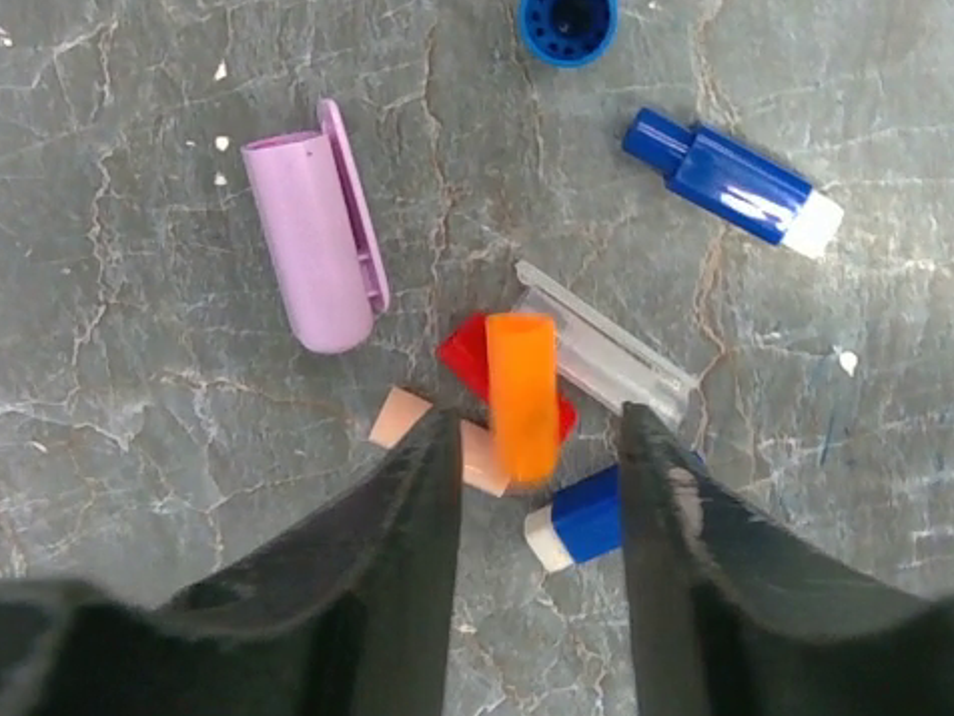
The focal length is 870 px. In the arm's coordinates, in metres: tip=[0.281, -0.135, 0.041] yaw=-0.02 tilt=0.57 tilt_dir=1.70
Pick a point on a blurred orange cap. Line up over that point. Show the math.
Blurred orange cap: at (520, 398)
Where the gripper would land: (542, 409)
Offset right in the image ≈ -0.004 m
Offset up in the image ≈ 0.003 m
Image right, in the arm's axes = (cos(yaw), sin(yaw)) = (cos(-0.02), sin(-0.02)) = (1.000, -0.020)
Image up, in the arm's axes = (-sin(yaw), cos(yaw)) = (0.020, 1.000)
Move = offset right × image right + offset up × image up = -0.004 × (1.000, -0.020) + 0.003 × (0.020, 1.000) = (-0.004, 0.003) m
Target = tip + move = (0.281, -0.135) + (-0.004, 0.003) = (0.277, -0.132) m
Length of the move = √((-0.004)² + 0.003²) = 0.005 m
Lined up before moving (within 0.02 m)? 0.005 < 0.02, so yes
